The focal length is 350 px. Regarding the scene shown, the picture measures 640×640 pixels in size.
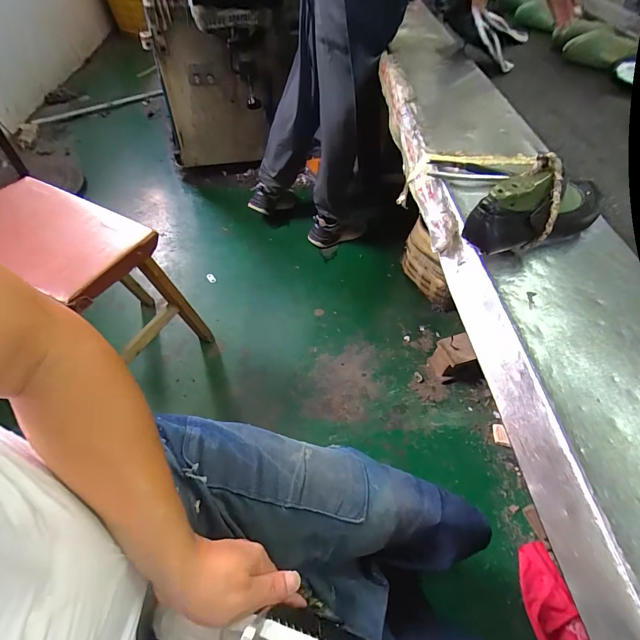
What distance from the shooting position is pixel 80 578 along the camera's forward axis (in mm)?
259

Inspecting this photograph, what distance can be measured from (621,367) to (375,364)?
804mm

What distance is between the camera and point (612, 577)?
0.255 m

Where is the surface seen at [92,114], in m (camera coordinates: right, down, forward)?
(-1.339, -1.210, 2.078)

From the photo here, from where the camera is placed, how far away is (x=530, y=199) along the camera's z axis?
417 millimetres

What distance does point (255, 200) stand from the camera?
4.918ft

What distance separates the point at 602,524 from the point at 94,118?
8.947ft

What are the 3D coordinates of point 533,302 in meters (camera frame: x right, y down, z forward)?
(0.251, -0.020, 0.414)

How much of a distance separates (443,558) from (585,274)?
16.13 inches

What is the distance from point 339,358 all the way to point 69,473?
35.22 inches

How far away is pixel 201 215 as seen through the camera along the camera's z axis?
1.541 m

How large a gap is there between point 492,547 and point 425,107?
102.9 centimetres

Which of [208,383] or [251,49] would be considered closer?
[208,383]

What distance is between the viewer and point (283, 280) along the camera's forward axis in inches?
53.64

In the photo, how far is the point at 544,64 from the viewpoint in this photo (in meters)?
1.232

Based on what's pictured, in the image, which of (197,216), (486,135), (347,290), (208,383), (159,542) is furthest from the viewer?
(197,216)

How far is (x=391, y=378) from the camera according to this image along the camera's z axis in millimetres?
1122

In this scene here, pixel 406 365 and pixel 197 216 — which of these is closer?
pixel 406 365

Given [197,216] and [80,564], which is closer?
[80,564]

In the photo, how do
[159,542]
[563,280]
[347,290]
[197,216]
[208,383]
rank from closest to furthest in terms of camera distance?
[159,542], [563,280], [208,383], [347,290], [197,216]

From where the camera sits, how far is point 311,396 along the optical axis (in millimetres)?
1074

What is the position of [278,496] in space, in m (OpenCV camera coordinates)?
(-0.047, 0.198, 0.395)

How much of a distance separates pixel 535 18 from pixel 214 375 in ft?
6.013
